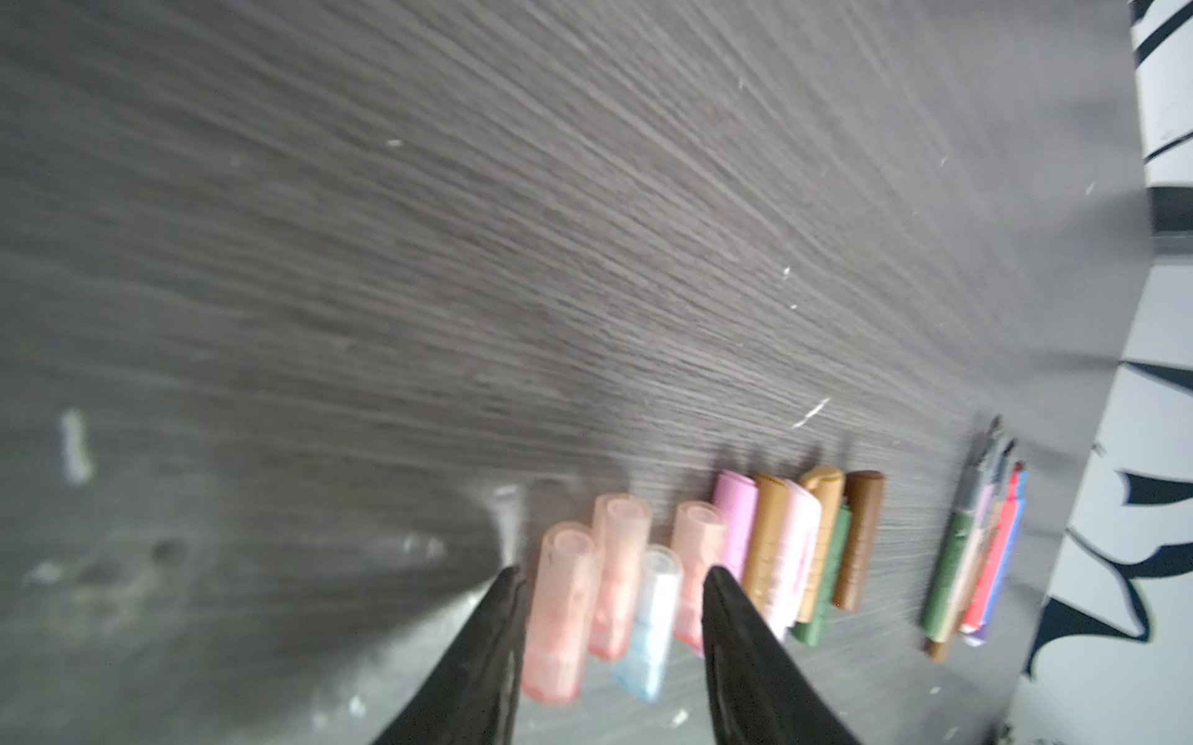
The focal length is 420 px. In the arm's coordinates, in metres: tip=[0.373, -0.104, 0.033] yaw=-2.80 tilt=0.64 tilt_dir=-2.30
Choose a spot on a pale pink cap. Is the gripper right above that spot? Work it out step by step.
Pale pink cap: pixel (569, 562)
Where the gripper would land: (589, 575)
Error right in the picture ≈ -0.004 m
Error up in the picture ≈ 0.004 m
Picture right, in the arm's axes = (cos(yaw), sin(yaw)) = (cos(-2.80), sin(-2.80)) = (-0.942, -0.335)
Picture up, in the arm's axes = (-sin(yaw), cos(yaw)) = (0.335, -0.942)
Move = error right * picture right + error up * picture up = -0.004 * (-0.942, -0.335) + 0.004 * (0.335, -0.942) = (0.005, -0.002) m
Target = tip + move = (0.373, -0.104) + (0.005, -0.002) = (0.378, -0.106) m
Length of the move = sqrt(0.005^2 + (-0.002)^2) = 0.005 m
Lined up (within 0.02 m)? 0.005 < 0.02, so yes
